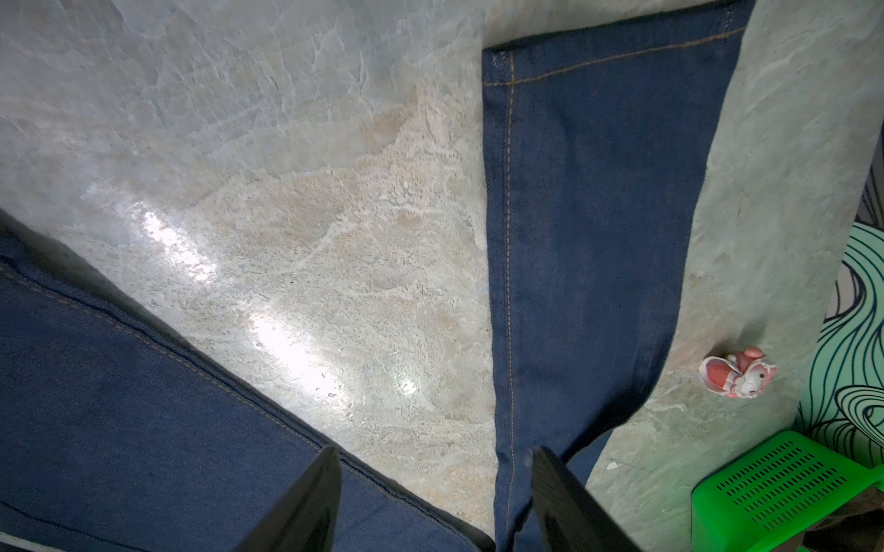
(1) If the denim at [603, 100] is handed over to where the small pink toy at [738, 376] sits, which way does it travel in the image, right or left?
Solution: right
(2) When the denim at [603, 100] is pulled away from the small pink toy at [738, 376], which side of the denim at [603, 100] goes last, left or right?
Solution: right
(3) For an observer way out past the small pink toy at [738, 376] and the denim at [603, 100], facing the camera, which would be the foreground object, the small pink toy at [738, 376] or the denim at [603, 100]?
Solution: the small pink toy
